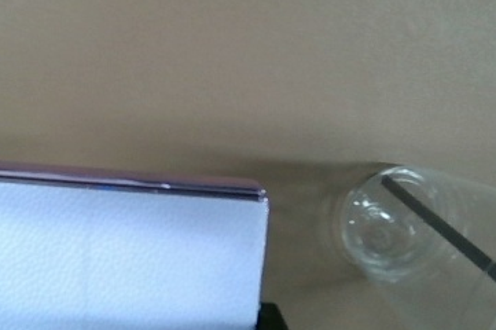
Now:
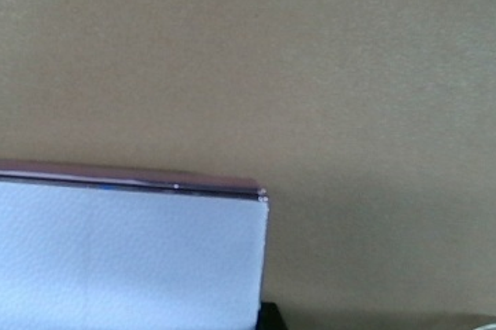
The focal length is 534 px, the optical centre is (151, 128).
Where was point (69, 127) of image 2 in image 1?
[131, 54]
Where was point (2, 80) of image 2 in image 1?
[91, 28]
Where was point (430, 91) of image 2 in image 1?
[349, 25]
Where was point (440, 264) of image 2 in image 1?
[356, 131]
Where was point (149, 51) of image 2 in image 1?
[177, 7]
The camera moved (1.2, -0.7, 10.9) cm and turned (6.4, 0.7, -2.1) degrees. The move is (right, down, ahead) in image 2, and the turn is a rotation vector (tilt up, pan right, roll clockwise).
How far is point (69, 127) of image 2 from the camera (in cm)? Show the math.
Match in image 1: (131, 54)
Lens distortion: small
Corrected for the turn = (131, 54) rotated by (-6.4, -0.7, 2.1) degrees = (126, 113)
Shift in x = 126 − 69 = 57 px
Pixels from centre = 126 − 151 = -25 px
Depth = (focal length × move right − pixels from centre × move ahead) ÷ shift = (534 × 1.2 − (-25) × 10.9) ÷ 57 = (640.8 − (-272.5)) ÷ 57 = 913.3 ÷ 57 = 16.0 cm
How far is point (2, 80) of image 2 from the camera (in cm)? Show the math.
Match in image 1: (91, 28)
Lens distortion: small
Corrected for the turn = (91, 28) rotated by (-6.4, -0.7, 2.1) degrees = (88, 86)
Shift in x = 88 − 2 = 86 px
Pixels from centre = 88 − 151 = -63 px
Depth = (focal length × move right − pixels from centre × move ahead) ÷ shift = (534 × 1.2 − (-63) × 10.9) ÷ 86 = (640.8 − (-686.7)) ÷ 86 = 1327.5 ÷ 86 = 15.4 cm
